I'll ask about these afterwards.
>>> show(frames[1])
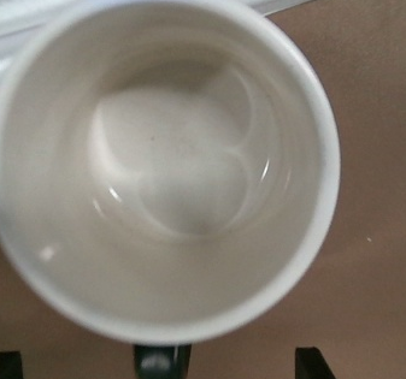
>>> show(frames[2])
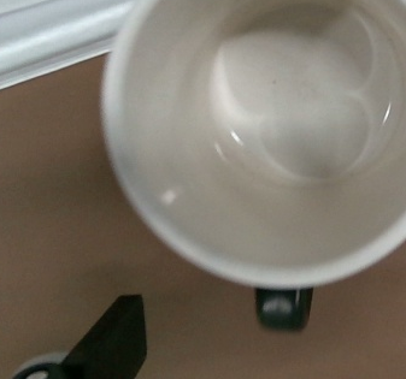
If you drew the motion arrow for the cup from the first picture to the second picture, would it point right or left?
right
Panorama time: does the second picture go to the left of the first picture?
yes
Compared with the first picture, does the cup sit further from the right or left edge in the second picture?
left
